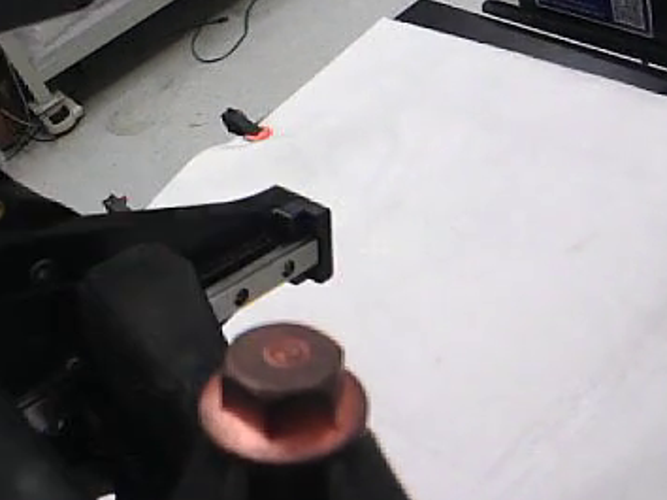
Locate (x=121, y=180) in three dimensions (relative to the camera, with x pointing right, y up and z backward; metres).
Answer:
(-0.403, 0.132, -1.735)

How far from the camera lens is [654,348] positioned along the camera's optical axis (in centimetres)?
47.1

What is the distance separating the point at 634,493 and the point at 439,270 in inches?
6.76

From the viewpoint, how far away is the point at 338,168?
64.4cm

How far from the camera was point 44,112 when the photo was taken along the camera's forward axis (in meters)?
1.944

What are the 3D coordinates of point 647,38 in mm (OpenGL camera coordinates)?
(221, 150, -666)

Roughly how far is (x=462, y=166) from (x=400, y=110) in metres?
0.084

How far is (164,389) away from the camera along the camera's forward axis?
0.144m

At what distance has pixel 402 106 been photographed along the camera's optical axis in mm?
667

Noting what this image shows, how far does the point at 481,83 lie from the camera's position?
2.143 ft

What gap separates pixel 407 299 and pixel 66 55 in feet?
5.158

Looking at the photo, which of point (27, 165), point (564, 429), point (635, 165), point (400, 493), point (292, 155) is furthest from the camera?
point (27, 165)

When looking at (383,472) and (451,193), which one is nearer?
(383,472)

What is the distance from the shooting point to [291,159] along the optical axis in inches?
26.37

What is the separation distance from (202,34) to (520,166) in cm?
151.9

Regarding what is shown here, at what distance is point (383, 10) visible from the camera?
5.908ft

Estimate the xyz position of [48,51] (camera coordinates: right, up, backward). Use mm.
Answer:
(-600, 416, -1907)

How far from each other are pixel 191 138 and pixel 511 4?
107.1cm

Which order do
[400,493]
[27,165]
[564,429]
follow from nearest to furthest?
[400,493] < [564,429] < [27,165]

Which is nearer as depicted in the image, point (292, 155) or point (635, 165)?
point (635, 165)

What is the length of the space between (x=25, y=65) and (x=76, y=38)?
120mm

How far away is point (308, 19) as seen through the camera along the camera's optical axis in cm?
187.3

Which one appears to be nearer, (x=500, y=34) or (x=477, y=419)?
(x=477, y=419)
